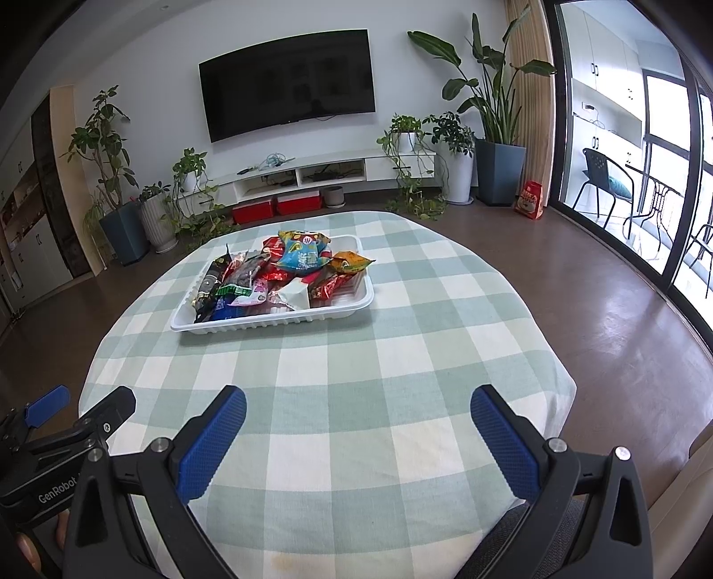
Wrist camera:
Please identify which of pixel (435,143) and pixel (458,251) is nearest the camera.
pixel (458,251)
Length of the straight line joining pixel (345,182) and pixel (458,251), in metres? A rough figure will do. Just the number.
1.7
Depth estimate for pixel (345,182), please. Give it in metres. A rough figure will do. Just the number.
1.9
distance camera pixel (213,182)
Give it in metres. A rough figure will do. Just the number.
1.7
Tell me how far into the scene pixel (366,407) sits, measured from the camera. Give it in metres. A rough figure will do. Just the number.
0.2
